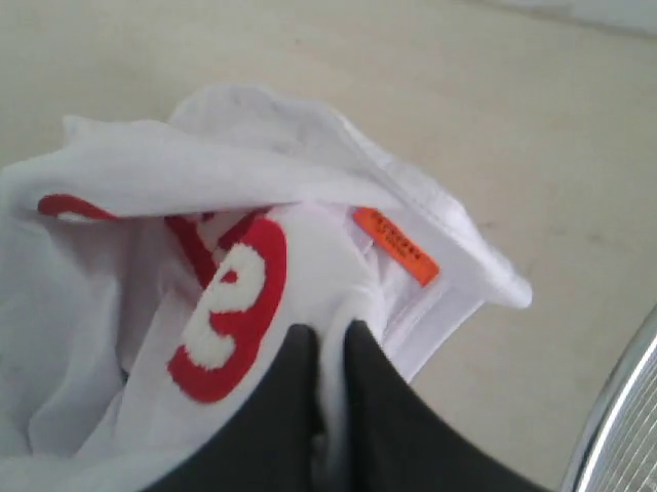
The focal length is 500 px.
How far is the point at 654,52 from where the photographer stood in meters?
0.26

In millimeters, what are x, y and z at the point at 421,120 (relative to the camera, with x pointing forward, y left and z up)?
(294, -55, 60)

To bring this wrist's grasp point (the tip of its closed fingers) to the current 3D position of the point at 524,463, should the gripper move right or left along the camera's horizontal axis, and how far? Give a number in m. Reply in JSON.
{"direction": "right", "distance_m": 0.088}

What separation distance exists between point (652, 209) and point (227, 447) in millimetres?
243

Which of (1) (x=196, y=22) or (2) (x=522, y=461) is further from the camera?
(1) (x=196, y=22)

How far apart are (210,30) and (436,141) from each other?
18.9cm

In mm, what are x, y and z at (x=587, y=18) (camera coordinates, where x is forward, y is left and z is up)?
(274, -140, 110)

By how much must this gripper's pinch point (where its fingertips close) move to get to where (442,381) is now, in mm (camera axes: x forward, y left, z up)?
(133, -56, -45)

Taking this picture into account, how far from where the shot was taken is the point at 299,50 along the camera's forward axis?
0.34 metres

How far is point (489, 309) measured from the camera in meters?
0.25

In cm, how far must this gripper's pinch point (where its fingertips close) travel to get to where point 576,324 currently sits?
16.7

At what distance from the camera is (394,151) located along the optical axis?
0.29m

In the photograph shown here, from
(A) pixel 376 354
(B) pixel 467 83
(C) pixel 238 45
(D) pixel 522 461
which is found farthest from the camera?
(C) pixel 238 45

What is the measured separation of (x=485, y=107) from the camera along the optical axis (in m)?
0.28

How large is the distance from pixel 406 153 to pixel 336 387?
8.39 inches

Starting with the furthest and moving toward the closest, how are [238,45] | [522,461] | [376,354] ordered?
[238,45] → [522,461] → [376,354]

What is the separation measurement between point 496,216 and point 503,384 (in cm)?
8.4

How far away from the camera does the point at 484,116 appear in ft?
0.92

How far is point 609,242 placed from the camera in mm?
244

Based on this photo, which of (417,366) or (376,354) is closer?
(376,354)

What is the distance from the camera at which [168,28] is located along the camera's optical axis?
0.38m

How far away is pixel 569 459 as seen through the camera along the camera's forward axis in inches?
8.91

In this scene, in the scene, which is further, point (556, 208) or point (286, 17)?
point (286, 17)

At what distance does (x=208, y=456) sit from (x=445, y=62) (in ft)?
0.91

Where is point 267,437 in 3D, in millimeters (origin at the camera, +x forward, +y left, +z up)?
(72, 8, -30)

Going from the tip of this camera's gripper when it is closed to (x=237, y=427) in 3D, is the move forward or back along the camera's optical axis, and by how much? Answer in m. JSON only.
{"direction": "back", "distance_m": 0.045}

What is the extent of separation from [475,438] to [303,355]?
0.18m
